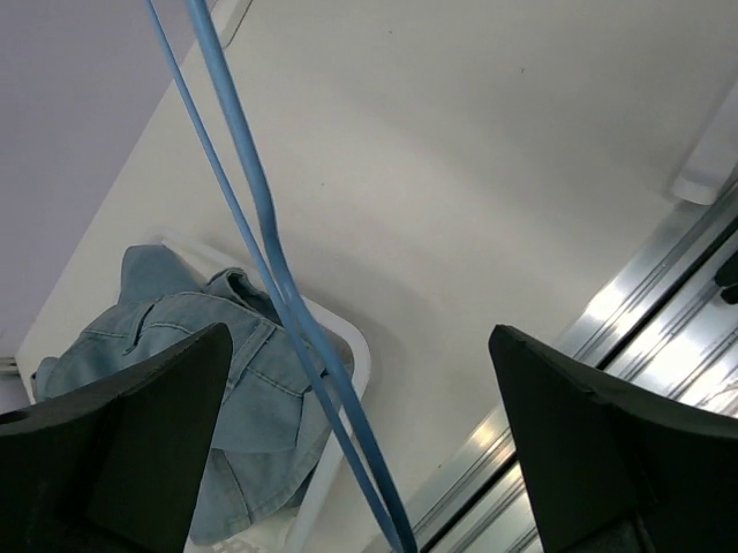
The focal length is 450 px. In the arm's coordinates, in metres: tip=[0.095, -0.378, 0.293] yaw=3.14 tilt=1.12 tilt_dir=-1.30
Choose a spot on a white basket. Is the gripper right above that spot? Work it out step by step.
White basket: at (283, 532)
Spot straight below the gripper: (522, 357)
Error right in the image: about -0.202 m
Error up in the image: about -0.158 m
Image right, in the arm's axes = (cos(yaw), sin(yaw)) = (cos(3.14), sin(3.14)) = (-1.000, 0.002)
Image up, in the arm's axes = (-sin(yaw), cos(yaw)) = (-0.002, -1.000)
Move = error right * image right + error up * image up = -0.202 * (-1.000, 0.002) + (-0.158) * (-0.002, -1.000) = (0.202, 0.158) m
Target = tip + move = (0.095, -0.378) + (0.202, 0.158) = (0.297, -0.220) m
Length of the move = sqrt(0.202^2 + 0.158^2) = 0.256 m
Lined up (within 0.02 m)? 0.256 >= 0.02, so no
